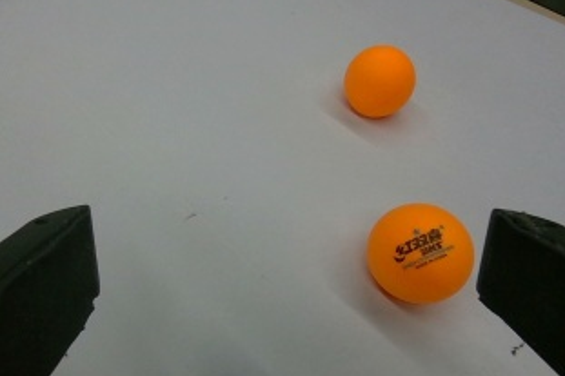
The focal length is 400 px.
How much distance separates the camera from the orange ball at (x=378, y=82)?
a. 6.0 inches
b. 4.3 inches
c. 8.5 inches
c
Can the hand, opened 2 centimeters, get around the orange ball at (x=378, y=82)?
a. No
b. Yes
a
